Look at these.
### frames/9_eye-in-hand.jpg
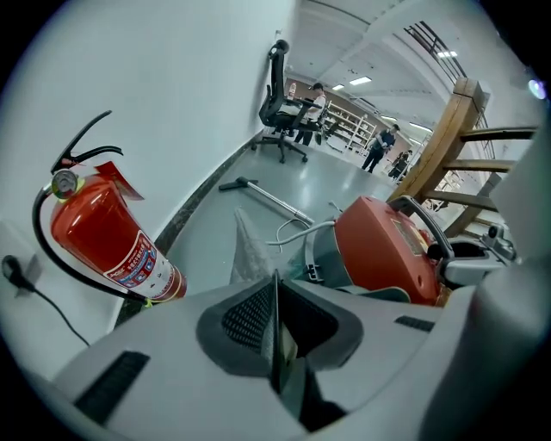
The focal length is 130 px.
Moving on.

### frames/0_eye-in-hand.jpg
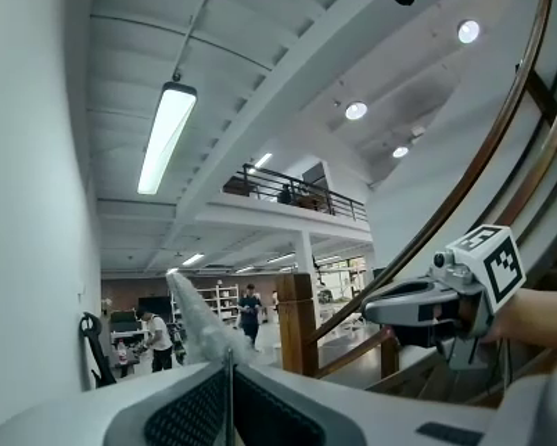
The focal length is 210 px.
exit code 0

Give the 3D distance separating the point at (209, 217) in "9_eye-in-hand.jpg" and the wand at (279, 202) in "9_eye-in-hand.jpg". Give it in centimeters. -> 37.2 centimeters
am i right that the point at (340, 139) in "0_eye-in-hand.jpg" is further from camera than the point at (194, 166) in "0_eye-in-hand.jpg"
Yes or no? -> yes
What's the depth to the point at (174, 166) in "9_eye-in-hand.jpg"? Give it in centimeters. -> 37.7 centimeters
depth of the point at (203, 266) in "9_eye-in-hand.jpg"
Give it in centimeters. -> 42.9 centimeters
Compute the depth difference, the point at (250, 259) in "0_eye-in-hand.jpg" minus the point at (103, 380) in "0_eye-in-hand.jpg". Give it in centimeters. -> 466.4 centimeters
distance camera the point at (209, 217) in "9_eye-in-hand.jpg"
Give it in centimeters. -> 58.5 centimeters
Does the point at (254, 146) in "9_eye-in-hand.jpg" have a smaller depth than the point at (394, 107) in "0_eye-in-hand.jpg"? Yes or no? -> yes
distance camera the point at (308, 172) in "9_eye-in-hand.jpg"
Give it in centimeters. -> 133.5 centimeters
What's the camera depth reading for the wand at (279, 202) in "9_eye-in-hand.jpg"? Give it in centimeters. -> 71.5 centimeters
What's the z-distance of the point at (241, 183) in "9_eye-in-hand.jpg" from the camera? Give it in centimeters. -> 76.0 centimeters
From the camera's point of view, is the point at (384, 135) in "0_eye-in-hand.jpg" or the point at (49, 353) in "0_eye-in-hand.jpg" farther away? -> the point at (384, 135) in "0_eye-in-hand.jpg"
